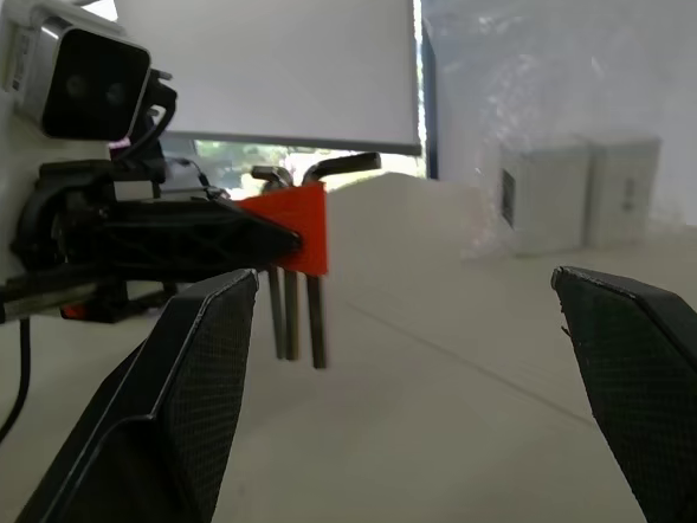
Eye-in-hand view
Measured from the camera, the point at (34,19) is 6 in away.
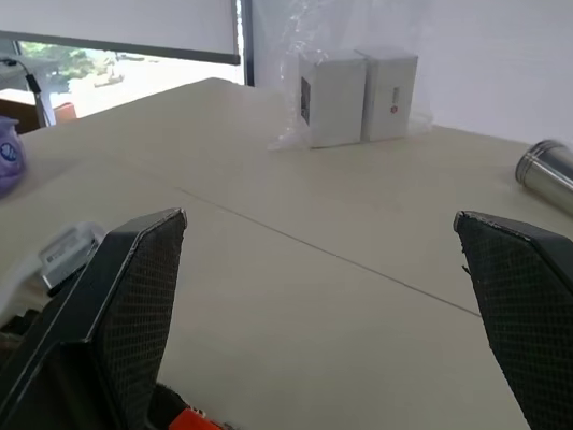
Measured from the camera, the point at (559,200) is 18 in away.
